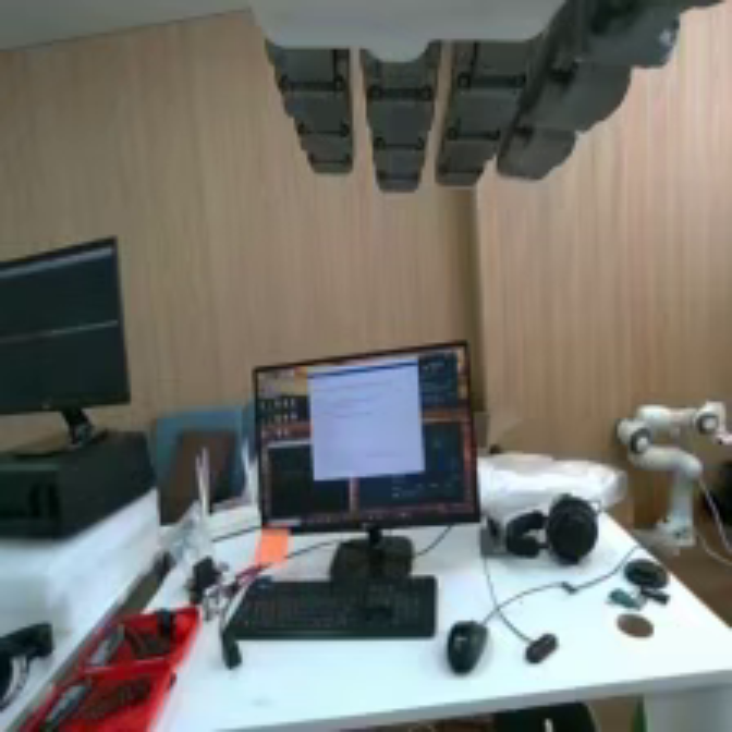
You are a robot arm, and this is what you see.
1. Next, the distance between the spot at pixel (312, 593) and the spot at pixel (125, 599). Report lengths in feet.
1.7ft
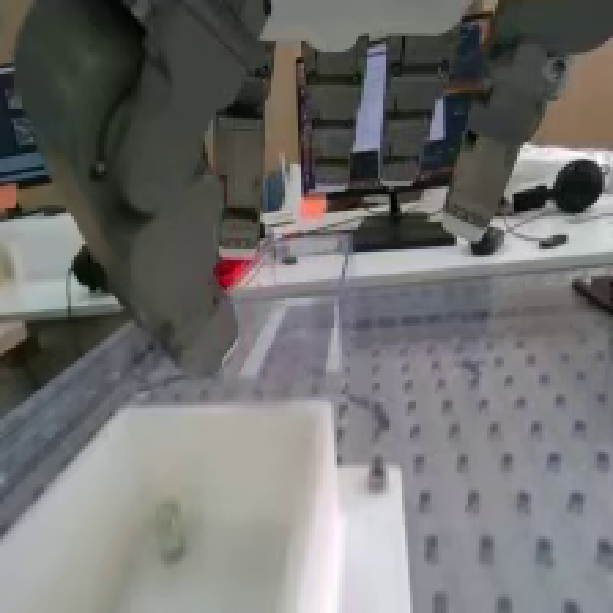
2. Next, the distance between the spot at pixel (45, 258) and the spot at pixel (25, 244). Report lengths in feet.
0.2ft
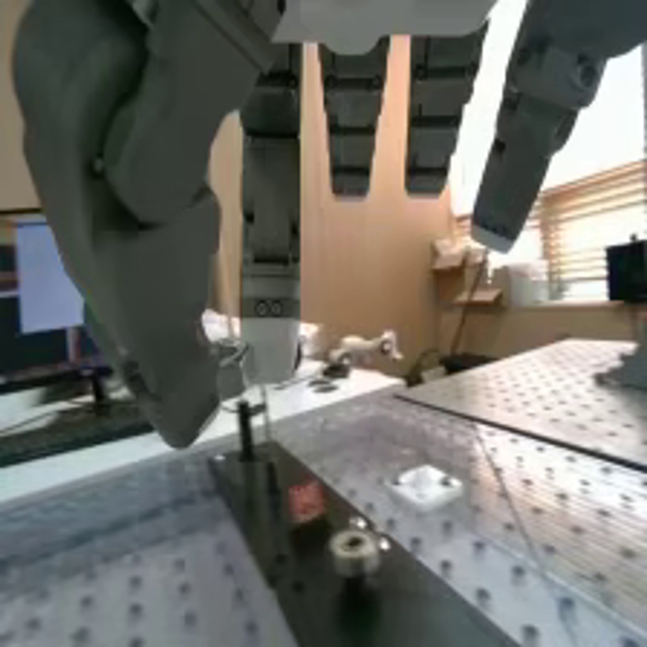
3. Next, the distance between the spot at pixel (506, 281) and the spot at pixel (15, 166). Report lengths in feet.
10.2ft
